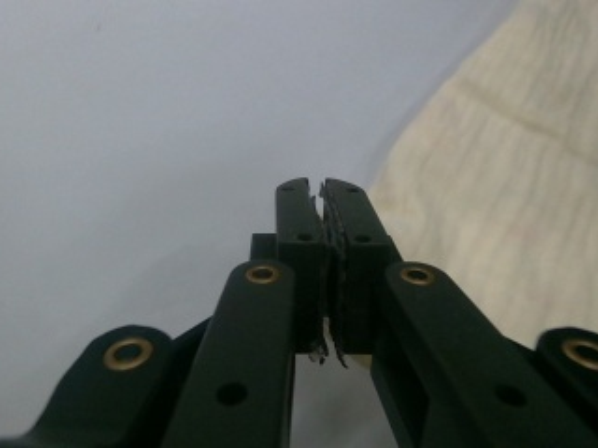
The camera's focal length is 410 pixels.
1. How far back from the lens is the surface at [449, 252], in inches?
It's about 5.8 inches away.
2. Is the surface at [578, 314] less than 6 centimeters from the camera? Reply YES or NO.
NO.
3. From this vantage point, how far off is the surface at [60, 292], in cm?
That's 13.0 centimeters.
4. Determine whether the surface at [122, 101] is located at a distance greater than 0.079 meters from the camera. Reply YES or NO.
YES.
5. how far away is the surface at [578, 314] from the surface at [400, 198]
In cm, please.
I'd say 7.1 centimeters.
